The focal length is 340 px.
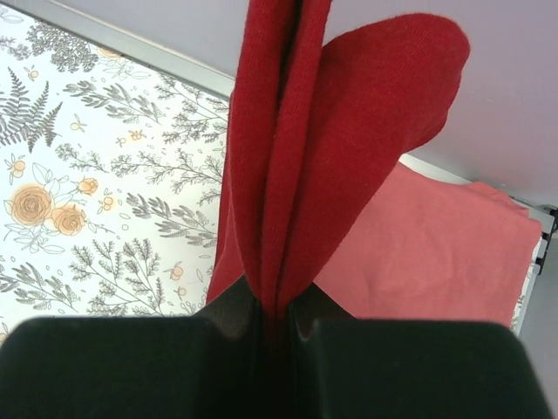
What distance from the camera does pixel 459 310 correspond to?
326mm

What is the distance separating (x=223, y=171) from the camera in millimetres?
353

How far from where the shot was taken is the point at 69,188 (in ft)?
1.127

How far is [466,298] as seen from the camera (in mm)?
327

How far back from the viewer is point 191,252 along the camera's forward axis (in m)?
0.342

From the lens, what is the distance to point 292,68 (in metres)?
0.082

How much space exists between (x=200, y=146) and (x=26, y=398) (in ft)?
1.129

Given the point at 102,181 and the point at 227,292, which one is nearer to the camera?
the point at 227,292

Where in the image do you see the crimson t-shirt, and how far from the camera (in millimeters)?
(288, 157), 82 millimeters

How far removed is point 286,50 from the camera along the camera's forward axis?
0.274 ft

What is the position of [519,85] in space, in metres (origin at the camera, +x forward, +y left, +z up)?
(0.226, -0.160, 0.085)

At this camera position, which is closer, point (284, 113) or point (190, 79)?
point (284, 113)

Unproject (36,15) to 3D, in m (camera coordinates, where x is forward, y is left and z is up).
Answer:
(0.367, 0.263, 0.214)

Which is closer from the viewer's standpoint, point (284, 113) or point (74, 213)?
point (284, 113)

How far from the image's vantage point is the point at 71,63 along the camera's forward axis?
0.362 m

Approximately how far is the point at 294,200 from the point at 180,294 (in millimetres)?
282

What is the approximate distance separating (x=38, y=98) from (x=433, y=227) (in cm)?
42.4

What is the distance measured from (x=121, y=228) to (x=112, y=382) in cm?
34.2
